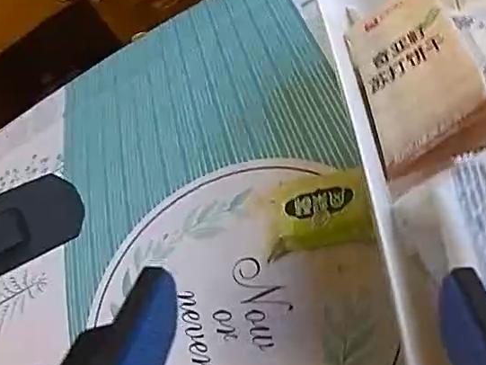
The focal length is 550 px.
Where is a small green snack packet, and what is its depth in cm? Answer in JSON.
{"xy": [317, 210], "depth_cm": 28.9}
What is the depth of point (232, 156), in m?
0.360
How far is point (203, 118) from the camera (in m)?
0.394
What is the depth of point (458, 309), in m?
0.102
